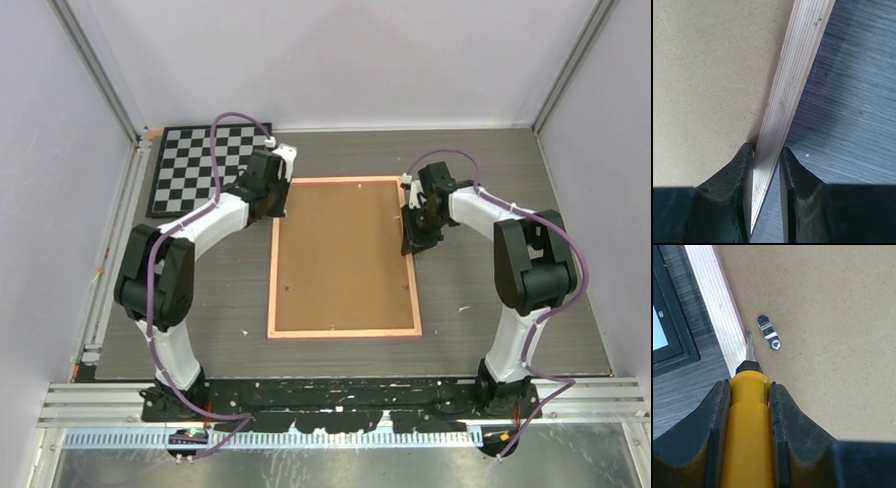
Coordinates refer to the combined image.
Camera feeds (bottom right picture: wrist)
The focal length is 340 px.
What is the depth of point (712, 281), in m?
0.196
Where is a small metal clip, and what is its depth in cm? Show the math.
Position in the image: (768, 331)
Edges: (761, 315), (777, 349)
Span in the image = sqrt((777 - 761)^2 + (349 - 315)^2) = 38 px
Actual span ≈ 2.3 cm
Distance from the camera = focal length * actual span / span in the image = 340 * 2.3 / 38 = 20.6 cm
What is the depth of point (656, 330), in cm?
20.1
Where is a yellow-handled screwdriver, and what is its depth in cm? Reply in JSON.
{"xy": [746, 434], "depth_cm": 9.0}
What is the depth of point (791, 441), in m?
0.082
